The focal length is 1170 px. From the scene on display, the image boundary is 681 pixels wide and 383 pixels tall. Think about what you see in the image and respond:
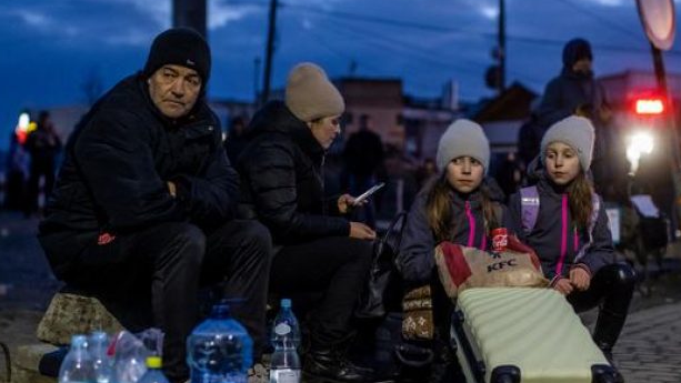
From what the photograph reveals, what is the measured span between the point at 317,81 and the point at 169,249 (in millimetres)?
1795

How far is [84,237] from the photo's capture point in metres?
5.53

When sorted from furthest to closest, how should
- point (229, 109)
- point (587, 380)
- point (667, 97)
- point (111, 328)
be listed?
1. point (229, 109)
2. point (667, 97)
3. point (111, 328)
4. point (587, 380)

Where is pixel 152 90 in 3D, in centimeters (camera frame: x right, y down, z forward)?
(-90, -49, 560)

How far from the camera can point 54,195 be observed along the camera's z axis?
18.5ft

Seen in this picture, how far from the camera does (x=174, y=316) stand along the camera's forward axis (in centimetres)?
506

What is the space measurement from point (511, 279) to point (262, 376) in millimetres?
1282

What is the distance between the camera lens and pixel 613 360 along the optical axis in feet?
23.9

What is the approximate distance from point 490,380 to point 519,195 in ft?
6.64

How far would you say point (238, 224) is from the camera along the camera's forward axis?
18.2ft

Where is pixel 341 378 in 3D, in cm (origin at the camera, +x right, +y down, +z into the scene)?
(1, 99, 620)

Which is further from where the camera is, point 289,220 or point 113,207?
point 289,220

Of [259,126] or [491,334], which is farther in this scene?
[259,126]

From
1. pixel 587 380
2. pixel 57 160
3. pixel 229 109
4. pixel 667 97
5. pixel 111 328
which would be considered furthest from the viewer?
pixel 229 109

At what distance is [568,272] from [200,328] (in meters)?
2.46

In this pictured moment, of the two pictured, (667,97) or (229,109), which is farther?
(229,109)

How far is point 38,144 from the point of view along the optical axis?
22108 mm

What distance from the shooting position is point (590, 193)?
255 inches

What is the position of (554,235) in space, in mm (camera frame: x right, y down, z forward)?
(1177, 244, 6435)

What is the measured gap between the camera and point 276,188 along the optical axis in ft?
20.5

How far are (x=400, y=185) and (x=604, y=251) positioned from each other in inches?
834

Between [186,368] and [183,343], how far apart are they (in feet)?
0.37

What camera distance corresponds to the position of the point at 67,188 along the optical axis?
5577mm
